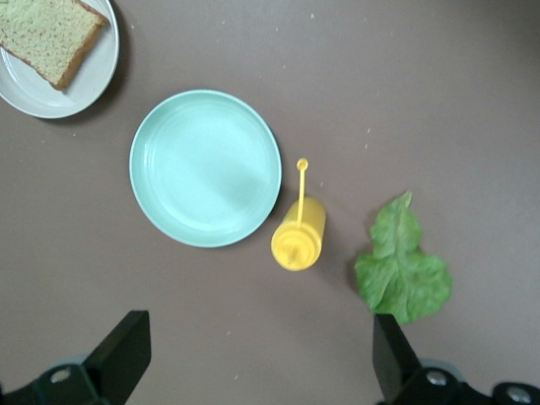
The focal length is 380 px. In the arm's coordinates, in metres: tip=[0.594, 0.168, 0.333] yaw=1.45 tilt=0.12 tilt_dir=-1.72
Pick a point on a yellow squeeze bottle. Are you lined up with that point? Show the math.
Yellow squeeze bottle: at (298, 239)
Spot straight below the gripper: (302, 221)
Gap right in the image ≈ -0.002 m
Gap up in the image ≈ -0.013 m
Image right, in the arm's axes = (cos(yaw), sin(yaw)) = (cos(1.45), sin(1.45)) = (0.121, 0.993)
Image up, in the arm's axes = (-sin(yaw), cos(yaw)) = (-0.993, 0.121)
Move = gap right · image right + gap up · image up = -0.002 · (0.121, 0.993) + (-0.013) · (-0.993, 0.121) = (0.013, -0.004) m
New position = tip + move = (0.594, 0.168) + (0.013, -0.004) = (0.607, 0.164) m
Distance to move = √(0.013² + (-0.004)²) = 0.014 m
Lined up (within 0.02 m)? 0.014 < 0.02, so yes
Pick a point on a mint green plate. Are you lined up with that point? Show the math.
Mint green plate: at (205, 161)
Spot straight below the gripper: (302, 221)
Gap right in the image ≈ -0.135 m
Gap up in the image ≈ 0.052 m
Image right, in the arm's axes = (cos(yaw), sin(yaw)) = (cos(1.45), sin(1.45)) = (0.121, 0.993)
Image up, in the arm's axes = (-sin(yaw), cos(yaw)) = (-0.993, 0.121)
Move = gap right · image right + gap up · image up = -0.135 · (0.121, 0.993) + 0.052 · (-0.993, 0.121) = (-0.068, -0.128) m
New position = tip + move = (0.594, 0.168) + (-0.068, -0.128) = (0.526, 0.040) m
Distance to move = √((-0.068)² + (-0.128)²) = 0.145 m
Lined up (within 0.02 m)? 0.145 ≥ 0.02, so no
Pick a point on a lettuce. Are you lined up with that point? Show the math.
Lettuce: at (404, 282)
Spot straight below the gripper: (302, 221)
Gap right in the image ≈ 0.120 m
Gap up in the image ≈ -0.105 m
Image right, in the arm's axes = (cos(yaw), sin(yaw)) = (cos(1.45), sin(1.45)) = (0.121, 0.993)
Image up, in the arm's axes = (-sin(yaw), cos(yaw)) = (-0.993, 0.121)
Move = gap right · image right + gap up · image up = 0.120 · (0.121, 0.993) + (-0.105) · (-0.993, 0.121) = (0.119, 0.106) m
New position = tip + move = (0.594, 0.168) + (0.119, 0.106) = (0.713, 0.274) m
Distance to move = √(0.119² + 0.106²) = 0.159 m
Lined up (within 0.02 m)? 0.159 ≥ 0.02, so no
